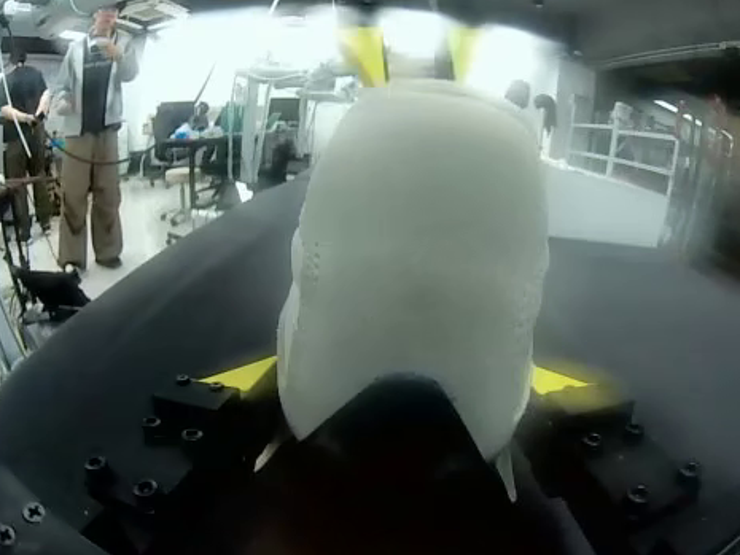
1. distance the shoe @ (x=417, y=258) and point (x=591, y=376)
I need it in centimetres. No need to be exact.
16
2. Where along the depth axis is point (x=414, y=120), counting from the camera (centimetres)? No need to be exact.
7
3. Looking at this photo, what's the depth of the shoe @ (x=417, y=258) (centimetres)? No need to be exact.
7
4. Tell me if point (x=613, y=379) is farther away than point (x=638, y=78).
No.
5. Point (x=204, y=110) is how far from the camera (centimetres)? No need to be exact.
318
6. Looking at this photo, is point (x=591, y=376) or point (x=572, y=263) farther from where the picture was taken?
point (x=572, y=263)
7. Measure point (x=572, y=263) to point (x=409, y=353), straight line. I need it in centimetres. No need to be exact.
34
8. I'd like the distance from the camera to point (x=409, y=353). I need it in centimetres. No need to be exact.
7
